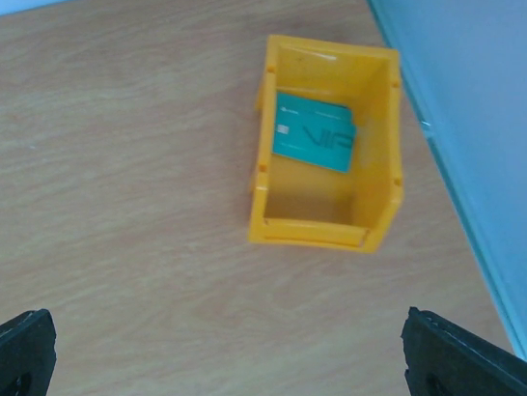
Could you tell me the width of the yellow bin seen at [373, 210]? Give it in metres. ~0.121 metres
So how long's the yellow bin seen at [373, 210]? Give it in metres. ~0.183 metres
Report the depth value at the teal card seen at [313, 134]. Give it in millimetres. ~394 millimetres
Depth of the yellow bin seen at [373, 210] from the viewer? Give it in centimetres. ~34.1 centimetres
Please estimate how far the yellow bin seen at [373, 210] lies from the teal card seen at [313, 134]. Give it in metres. ~0.102 metres
